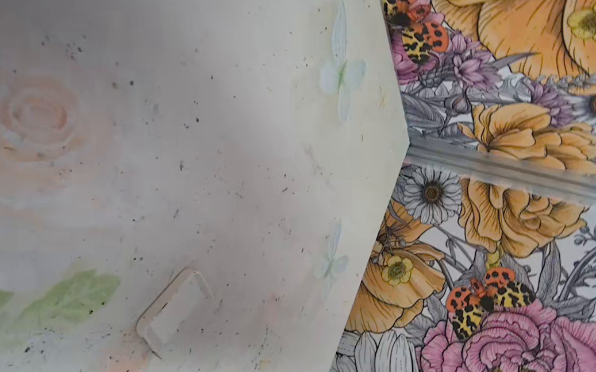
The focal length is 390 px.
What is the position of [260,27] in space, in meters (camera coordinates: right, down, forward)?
(-0.025, -0.109, 0.312)

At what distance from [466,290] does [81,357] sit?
24.88 inches

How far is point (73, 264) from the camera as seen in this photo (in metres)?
0.221

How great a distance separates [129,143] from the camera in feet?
0.780

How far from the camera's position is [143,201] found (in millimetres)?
252

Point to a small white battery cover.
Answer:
(173,312)

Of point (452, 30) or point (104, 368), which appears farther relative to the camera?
point (452, 30)

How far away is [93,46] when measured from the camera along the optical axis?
21.2 cm

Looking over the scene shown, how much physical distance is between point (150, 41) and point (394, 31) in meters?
0.422

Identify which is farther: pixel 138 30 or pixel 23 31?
pixel 138 30

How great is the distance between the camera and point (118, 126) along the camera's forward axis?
0.755ft

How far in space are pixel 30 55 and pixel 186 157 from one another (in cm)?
9.9

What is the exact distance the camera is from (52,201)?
20.8 centimetres

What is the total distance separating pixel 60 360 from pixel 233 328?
0.155m

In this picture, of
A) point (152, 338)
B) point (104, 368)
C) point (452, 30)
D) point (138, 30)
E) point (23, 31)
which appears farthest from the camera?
point (452, 30)

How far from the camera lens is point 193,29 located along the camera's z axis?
10.23 inches

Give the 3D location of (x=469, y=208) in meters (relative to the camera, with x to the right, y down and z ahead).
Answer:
(0.344, 0.042, 0.735)

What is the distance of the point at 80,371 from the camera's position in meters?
0.237
